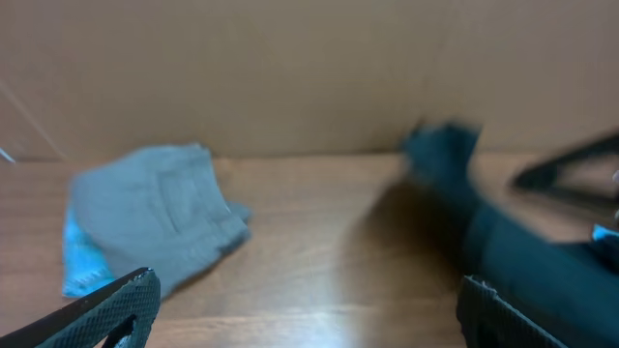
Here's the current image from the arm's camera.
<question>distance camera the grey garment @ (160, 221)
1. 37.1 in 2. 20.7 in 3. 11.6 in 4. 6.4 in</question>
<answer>2</answer>
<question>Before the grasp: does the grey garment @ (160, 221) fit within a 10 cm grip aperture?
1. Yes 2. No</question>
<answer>2</answer>
